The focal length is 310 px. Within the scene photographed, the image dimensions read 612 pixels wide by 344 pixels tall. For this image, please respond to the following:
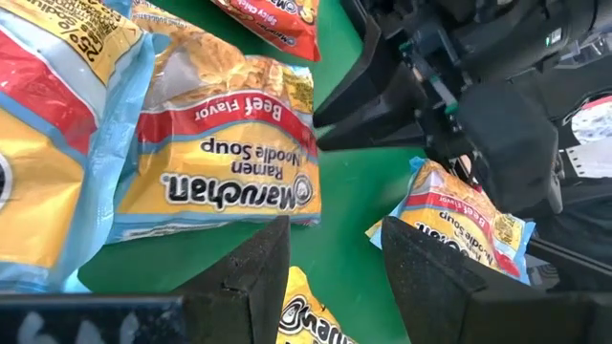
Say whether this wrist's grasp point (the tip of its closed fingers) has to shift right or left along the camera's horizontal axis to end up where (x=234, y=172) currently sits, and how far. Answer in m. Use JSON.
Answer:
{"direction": "left", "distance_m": 0.049}

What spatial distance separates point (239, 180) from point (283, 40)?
0.143 metres

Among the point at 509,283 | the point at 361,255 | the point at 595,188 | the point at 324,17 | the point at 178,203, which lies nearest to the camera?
the point at 509,283

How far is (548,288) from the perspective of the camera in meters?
1.362

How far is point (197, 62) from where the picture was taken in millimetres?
159

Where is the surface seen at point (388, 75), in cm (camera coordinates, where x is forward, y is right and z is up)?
(20.6, 5.3, 6.7)

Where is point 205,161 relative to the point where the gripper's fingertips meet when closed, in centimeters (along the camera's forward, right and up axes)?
(4.4, -6.1, 2.6)

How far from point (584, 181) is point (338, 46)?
4.739 feet

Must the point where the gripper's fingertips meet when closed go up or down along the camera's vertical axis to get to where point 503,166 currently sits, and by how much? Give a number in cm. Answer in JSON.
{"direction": "up", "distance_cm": 2.2}

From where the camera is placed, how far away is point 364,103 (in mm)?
216

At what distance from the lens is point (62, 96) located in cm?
9.3

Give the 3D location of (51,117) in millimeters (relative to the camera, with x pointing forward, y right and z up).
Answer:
(89, -75, 17)

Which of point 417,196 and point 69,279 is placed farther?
point 417,196

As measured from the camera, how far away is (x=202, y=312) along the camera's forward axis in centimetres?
4.0

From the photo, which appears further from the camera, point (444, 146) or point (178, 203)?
point (444, 146)

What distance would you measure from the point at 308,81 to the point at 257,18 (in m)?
0.065

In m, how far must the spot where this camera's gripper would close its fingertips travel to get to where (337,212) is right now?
0.161

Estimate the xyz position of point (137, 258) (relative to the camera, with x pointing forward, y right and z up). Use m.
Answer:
(0.155, -0.086, -0.042)

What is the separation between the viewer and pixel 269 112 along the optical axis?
17.6 cm

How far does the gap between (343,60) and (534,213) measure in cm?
142.4

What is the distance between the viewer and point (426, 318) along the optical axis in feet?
0.240

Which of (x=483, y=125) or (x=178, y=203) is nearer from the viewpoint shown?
(x=483, y=125)

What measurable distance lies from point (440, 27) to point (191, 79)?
0.133 meters

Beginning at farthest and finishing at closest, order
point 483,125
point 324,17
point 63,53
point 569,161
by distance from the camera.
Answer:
1. point 569,161
2. point 324,17
3. point 483,125
4. point 63,53

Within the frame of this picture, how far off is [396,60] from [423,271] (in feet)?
0.533

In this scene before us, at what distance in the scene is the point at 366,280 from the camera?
0.883 ft

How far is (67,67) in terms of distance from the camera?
9.6 cm
